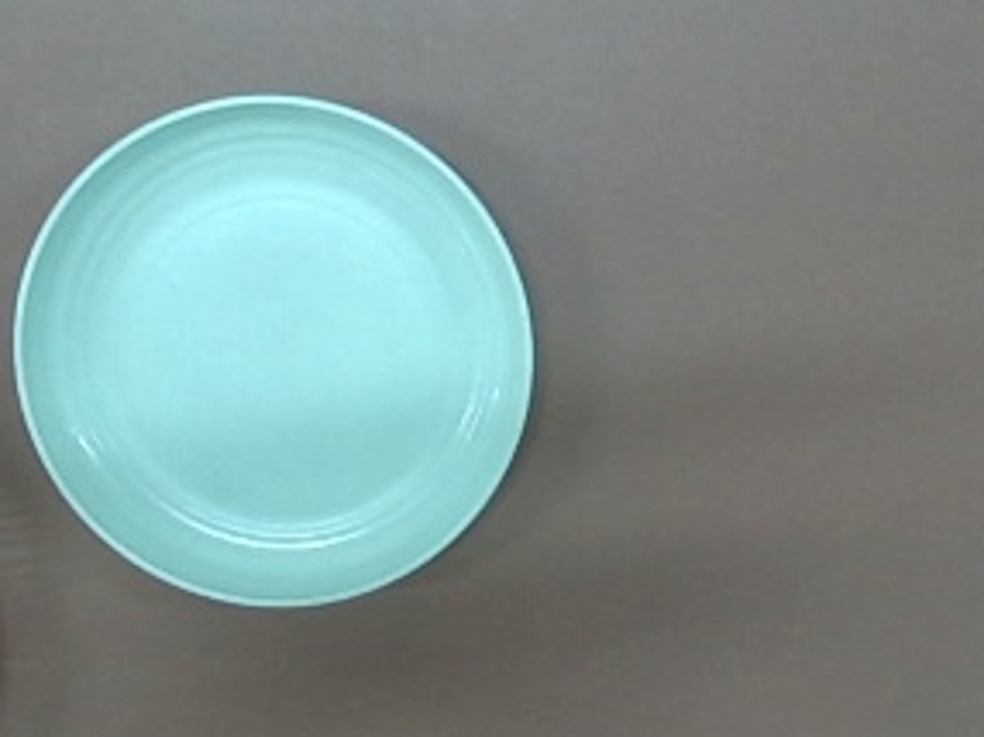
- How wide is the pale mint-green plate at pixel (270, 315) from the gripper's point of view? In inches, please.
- 7.8 inches
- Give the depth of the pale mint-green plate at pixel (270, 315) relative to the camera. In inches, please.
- 20.7 inches
